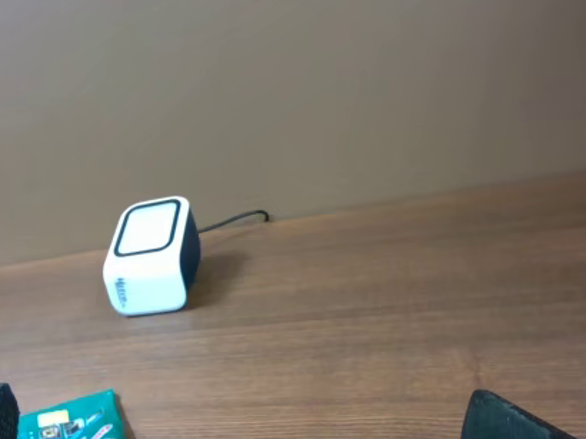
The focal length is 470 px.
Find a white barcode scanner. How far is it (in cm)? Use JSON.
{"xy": [153, 252], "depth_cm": 49.1}
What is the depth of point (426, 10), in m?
0.49
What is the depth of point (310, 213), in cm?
62.8
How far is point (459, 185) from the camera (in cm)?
57.8
